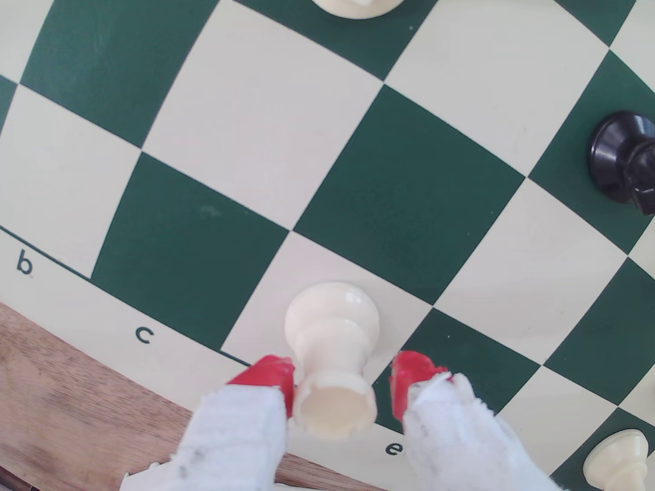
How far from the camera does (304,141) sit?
0.104m

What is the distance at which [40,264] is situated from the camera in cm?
11.5

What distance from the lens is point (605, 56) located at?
95 millimetres

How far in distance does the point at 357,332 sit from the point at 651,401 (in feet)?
0.321

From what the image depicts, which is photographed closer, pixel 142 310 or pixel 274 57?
pixel 274 57

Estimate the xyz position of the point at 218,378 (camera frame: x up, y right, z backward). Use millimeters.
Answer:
(-31, -26, -127)

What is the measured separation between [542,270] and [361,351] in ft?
0.146

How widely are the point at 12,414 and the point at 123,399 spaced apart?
46mm

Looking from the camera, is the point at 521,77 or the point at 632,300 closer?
the point at 521,77

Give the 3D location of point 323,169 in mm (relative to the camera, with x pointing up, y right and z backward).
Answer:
(14, -1, -106)

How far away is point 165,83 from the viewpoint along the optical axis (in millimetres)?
99

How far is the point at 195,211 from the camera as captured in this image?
0.110 meters

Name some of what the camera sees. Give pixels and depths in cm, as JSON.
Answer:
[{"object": "chess mat", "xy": [185, 349], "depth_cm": 12.3}]

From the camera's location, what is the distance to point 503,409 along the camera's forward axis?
13.2cm

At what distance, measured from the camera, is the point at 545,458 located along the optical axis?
0.462 ft

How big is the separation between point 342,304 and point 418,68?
4.9 centimetres

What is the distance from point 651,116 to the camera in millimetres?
100
